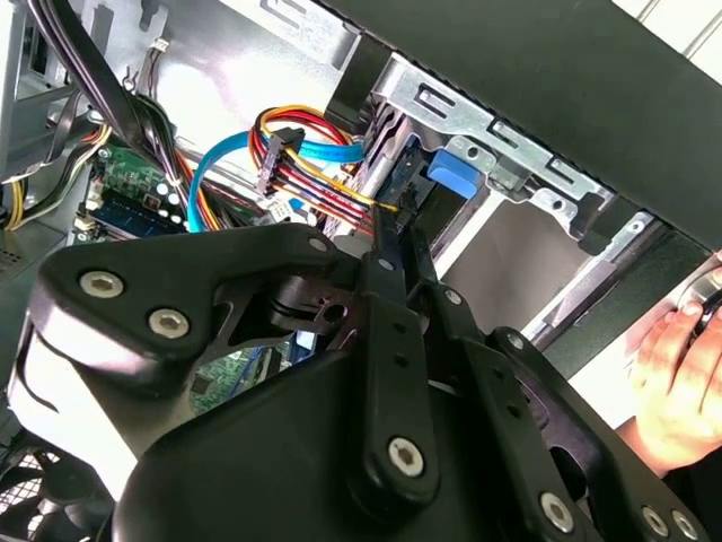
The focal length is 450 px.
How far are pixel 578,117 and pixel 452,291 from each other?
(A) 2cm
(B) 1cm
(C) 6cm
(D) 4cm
(C) 6cm
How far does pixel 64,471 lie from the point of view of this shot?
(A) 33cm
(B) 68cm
(A) 33cm
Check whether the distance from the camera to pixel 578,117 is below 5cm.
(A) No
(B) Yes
(A) No
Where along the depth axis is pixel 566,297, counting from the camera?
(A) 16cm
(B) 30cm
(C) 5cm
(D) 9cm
(A) 16cm
